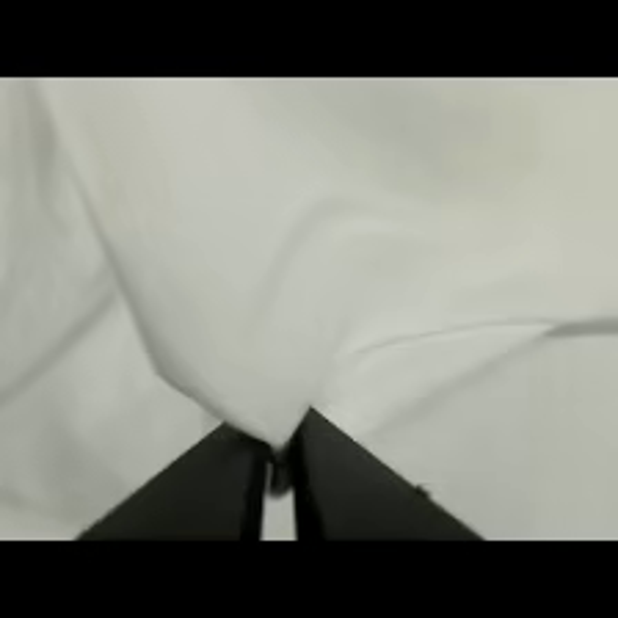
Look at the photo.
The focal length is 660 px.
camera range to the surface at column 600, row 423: 13.5 in
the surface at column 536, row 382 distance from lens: 12.3 in
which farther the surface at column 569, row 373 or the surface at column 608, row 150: The surface at column 569, row 373
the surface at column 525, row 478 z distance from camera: 13.2 in
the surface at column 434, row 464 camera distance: 11.9 in
